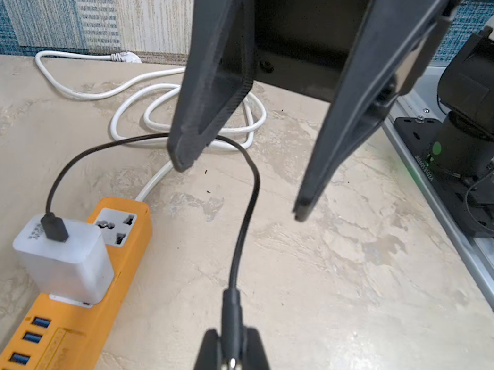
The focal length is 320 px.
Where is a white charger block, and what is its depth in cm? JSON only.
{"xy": [71, 272], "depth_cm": 20.2}
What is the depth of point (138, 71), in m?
0.538
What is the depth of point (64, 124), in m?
0.424
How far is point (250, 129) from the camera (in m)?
0.428
